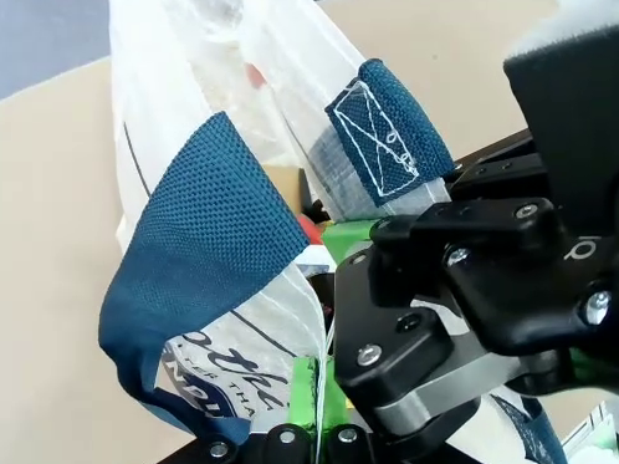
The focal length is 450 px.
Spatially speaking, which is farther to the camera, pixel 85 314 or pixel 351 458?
pixel 85 314

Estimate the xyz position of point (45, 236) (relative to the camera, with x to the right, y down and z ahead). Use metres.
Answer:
(-0.240, 0.001, 0.361)

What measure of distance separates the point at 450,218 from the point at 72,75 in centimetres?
42.5

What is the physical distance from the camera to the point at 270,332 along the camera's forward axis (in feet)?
0.451

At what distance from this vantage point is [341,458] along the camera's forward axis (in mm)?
92

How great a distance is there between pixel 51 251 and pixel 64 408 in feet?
0.461

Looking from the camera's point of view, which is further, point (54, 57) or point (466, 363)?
point (54, 57)

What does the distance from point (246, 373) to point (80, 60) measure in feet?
4.911

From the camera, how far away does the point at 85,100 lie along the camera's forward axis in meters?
0.388

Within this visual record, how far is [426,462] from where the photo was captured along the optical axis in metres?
0.089

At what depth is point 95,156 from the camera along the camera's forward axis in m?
0.384

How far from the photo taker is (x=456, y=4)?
0.521 meters

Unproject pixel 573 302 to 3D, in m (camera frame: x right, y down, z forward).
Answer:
(0.040, 0.010, 0.059)

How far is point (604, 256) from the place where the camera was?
6.0 cm

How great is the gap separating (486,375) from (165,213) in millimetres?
87

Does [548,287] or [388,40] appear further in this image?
[388,40]

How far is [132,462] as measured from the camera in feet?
1.142

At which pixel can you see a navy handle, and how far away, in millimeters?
[200,255], 119 millimeters
